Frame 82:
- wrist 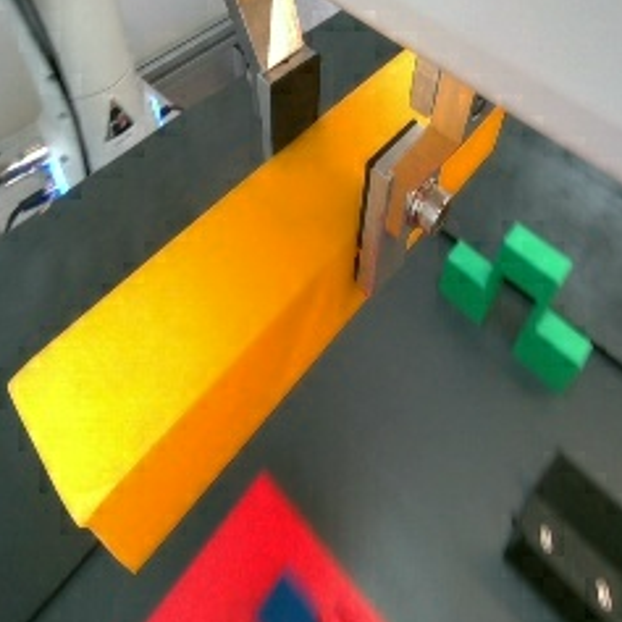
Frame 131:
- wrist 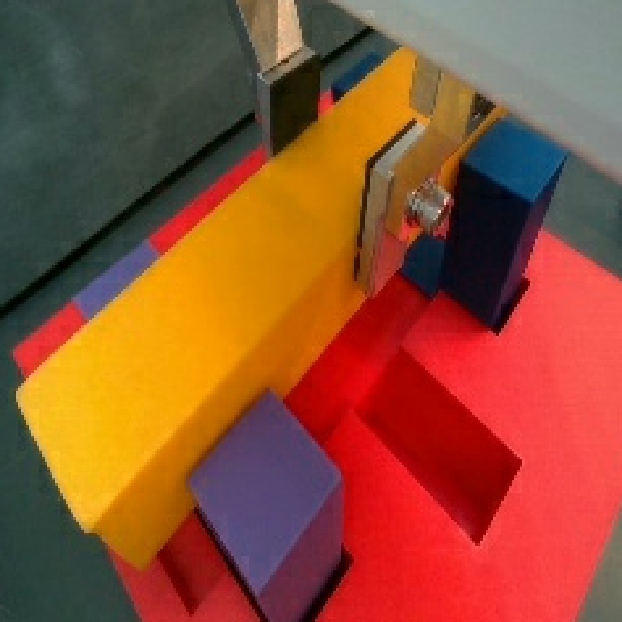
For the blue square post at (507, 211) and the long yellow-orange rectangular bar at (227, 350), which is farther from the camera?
the blue square post
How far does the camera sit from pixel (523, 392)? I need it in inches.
approx. 7.0 inches
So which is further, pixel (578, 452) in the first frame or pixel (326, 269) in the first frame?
pixel (578, 452) in the first frame
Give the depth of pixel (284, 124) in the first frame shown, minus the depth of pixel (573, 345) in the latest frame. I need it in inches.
-1.5 inches
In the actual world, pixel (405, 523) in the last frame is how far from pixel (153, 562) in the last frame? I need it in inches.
approx. 3.7 inches
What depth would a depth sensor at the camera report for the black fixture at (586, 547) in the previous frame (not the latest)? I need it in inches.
approx. 14.6 inches
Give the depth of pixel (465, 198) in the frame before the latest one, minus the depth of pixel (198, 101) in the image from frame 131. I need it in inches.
8.1 inches
